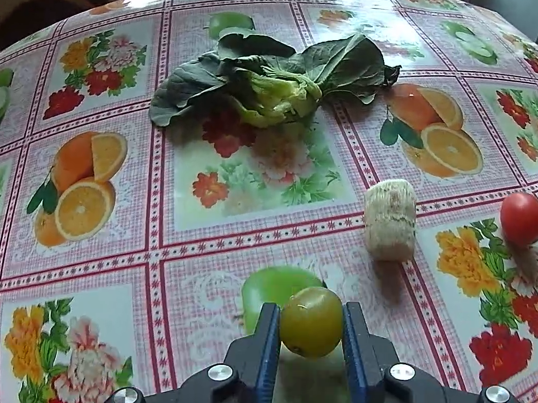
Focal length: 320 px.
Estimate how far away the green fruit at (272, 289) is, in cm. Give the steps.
Real size ≈ 3.4 cm
Endpoints: (243, 309), (303, 269)
Size in pixels = √((303 - 243)² + (309 - 269)²) = 72 px
Distance from the camera = focal length × real size / size in pixels = 320 × 3.4 / 72 = 15.1 cm
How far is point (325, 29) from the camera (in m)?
0.249
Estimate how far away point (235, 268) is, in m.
0.147
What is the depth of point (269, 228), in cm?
16.0
